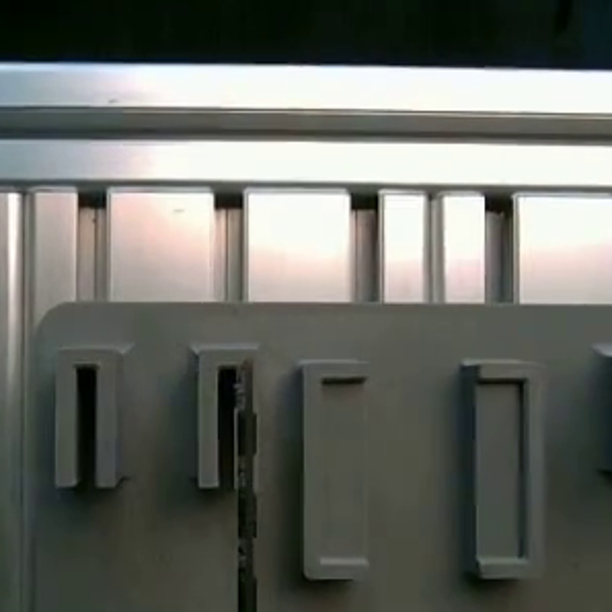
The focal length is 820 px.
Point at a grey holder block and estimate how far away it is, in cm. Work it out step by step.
Position in the image: (502, 389)
Edges: (503, 360), (503, 578)
Size in pixels = 578 − 360 = 218 px
Physical size ≈ 5.8 cm
Distance from the camera = focal length × physical size ÷ size in pixels = 820 × 5.8 ÷ 218 = 21.8 cm
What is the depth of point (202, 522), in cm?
22.8
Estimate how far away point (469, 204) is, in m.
0.237
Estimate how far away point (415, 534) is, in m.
0.228
